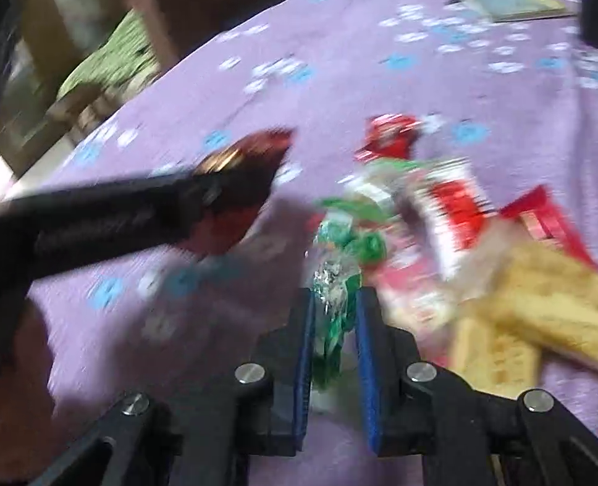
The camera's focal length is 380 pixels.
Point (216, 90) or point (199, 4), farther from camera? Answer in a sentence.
Of the pair point (216, 90) and point (199, 4), the one farther out is point (199, 4).
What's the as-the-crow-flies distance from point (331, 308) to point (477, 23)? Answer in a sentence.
As the crow flies, point (331, 308) to point (477, 23) is 344 mm.
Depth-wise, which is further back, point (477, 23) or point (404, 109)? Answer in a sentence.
Depth comparison of point (477, 23) and point (404, 109): the farther is point (477, 23).
